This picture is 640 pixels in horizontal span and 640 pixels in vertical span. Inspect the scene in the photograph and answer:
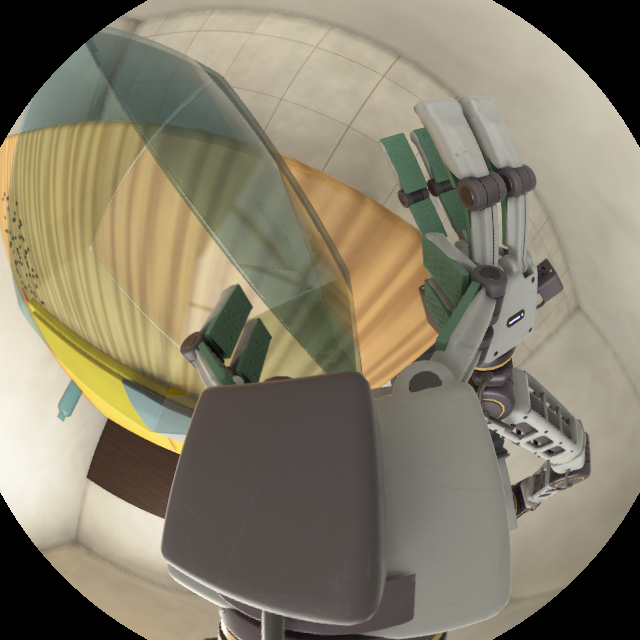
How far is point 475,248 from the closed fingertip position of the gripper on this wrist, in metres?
0.086

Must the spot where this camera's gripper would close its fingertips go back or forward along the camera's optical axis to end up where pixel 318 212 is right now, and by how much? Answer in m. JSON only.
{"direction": "forward", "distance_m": 0.081}

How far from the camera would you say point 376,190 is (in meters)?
0.803

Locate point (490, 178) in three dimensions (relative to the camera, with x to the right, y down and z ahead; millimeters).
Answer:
(76, -63, 62)

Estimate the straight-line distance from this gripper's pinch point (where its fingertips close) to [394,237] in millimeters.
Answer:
144

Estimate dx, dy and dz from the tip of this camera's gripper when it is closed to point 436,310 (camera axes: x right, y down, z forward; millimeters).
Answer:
(57, 12, -22)

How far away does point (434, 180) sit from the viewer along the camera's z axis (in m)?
0.132

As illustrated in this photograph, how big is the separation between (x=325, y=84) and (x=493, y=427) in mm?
1106

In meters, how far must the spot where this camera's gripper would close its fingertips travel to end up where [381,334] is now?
0.218

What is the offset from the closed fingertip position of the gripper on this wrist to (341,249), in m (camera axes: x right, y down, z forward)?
(0.015, -0.064, 0.109)

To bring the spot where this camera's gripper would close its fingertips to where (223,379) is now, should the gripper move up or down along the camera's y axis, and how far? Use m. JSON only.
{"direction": "down", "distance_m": 0.039}

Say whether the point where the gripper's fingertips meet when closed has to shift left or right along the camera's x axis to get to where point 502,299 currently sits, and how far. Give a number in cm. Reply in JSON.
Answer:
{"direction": "right", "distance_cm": 6.1}

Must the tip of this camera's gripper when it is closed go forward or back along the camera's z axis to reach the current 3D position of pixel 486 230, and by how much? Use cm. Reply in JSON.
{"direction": "back", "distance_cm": 5.6}

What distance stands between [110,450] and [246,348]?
312.7 cm

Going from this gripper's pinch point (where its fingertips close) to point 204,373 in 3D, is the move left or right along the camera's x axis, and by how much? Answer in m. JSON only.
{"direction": "left", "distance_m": 0.059}

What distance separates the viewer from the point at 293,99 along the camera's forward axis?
1.791 ft

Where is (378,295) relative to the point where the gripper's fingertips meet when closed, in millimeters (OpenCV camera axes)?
(68, -15, 149)

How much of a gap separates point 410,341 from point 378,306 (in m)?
0.097

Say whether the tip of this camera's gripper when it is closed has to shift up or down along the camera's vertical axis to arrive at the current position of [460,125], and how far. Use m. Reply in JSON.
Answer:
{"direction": "up", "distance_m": 0.069}

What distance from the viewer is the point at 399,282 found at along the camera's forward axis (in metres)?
0.268
